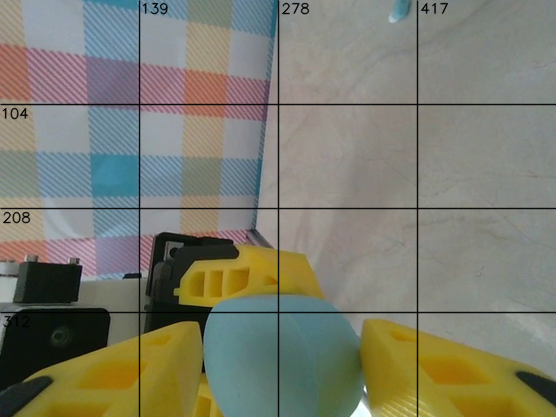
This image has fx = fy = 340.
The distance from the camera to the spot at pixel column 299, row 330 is 8.7 cm.
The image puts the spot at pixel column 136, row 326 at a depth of 17.3 cm.
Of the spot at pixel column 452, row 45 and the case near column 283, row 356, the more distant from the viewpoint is the spot at pixel column 452, row 45.
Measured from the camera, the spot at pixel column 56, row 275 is 14.3 cm away.
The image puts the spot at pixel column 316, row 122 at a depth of 53.6 cm.
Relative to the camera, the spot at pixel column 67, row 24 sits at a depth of 58.1 cm.
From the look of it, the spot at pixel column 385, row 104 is 39.5 cm from the camera.
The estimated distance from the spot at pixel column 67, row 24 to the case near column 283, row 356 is 70.6 cm.
